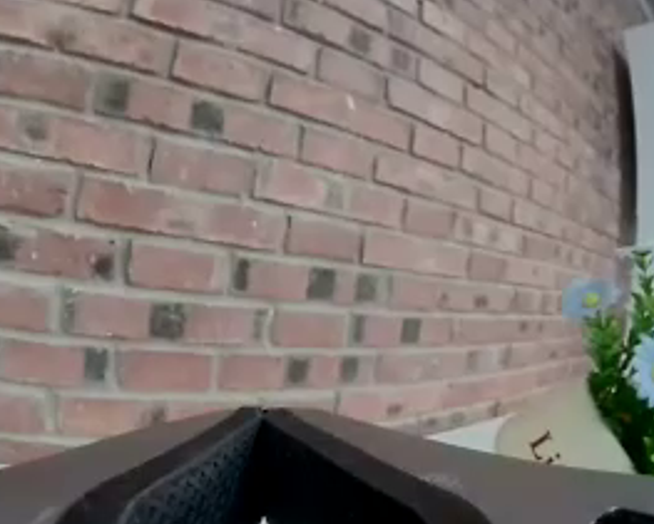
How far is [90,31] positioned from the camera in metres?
0.301

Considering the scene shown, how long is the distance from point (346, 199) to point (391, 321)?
19.6 cm

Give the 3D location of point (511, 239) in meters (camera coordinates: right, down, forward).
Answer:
(0.365, -0.040, 0.732)

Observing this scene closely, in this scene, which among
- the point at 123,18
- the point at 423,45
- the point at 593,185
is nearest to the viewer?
the point at 123,18

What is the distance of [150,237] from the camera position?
0.368m

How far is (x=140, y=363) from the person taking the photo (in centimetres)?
37.3

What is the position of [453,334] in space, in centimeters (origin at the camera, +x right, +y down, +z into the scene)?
(22.0, 12.5, 65.5)

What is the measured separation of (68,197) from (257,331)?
0.863 feet

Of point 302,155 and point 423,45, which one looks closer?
point 302,155

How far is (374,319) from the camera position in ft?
1.800

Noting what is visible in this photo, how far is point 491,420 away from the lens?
71.4 cm

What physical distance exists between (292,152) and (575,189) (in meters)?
0.817

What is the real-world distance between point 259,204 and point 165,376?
22.7cm

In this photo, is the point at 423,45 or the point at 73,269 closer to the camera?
the point at 73,269

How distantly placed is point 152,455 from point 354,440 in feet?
0.158

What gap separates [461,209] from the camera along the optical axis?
2.091 ft

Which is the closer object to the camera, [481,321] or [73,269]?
[73,269]

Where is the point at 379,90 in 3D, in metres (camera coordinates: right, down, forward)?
(0.082, -0.246, 0.518)

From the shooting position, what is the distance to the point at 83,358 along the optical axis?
33.8 centimetres

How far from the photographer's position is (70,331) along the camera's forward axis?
12.93 inches

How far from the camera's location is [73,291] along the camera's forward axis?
327mm

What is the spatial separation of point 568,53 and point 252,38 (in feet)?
3.055

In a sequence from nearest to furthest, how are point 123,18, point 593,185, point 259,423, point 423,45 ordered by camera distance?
point 259,423, point 123,18, point 423,45, point 593,185
